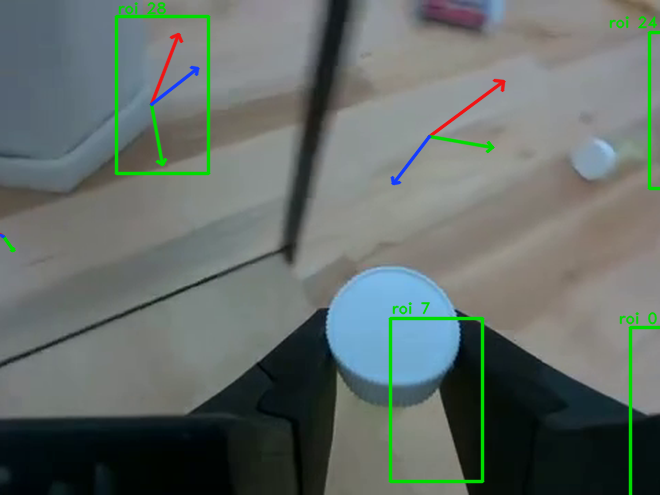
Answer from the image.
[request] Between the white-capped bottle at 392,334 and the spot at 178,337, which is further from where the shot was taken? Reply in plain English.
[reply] Of the spot at 178,337 and the white-capped bottle at 392,334, the more distant from the viewpoint is the spot at 178,337.
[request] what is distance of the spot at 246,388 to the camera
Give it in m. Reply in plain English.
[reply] Looking through the camera, the spot at 246,388 is about 0.067 meters away.
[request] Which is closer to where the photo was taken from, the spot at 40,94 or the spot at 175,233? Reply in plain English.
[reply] Of the spot at 40,94 and the spot at 175,233, the one in front from the camera's view is the spot at 40,94.
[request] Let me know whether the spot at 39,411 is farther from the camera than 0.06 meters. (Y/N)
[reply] Y
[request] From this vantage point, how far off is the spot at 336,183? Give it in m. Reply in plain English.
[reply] By my estimate, the spot at 336,183 is 0.272 meters from the camera.
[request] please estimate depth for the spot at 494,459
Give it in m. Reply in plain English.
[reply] The z-distance from the camera to the spot at 494,459 is 0.071 meters.
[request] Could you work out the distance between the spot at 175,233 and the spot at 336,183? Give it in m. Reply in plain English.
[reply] The 3D distance between the spot at 175,233 and the spot at 336,183 comes to 0.097 meters.
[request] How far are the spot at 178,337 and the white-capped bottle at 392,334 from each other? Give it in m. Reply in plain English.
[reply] The real-world distance between the spot at 178,337 and the white-capped bottle at 392,334 is approximately 0.115 meters.
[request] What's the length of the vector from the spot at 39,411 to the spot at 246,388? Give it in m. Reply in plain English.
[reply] The straight-line distance between the spot at 39,411 and the spot at 246,388 is 0.128 meters.
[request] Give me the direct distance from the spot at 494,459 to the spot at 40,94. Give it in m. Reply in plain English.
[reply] Taking depth into account, the spot at 494,459 and the spot at 40,94 are 0.213 meters apart.
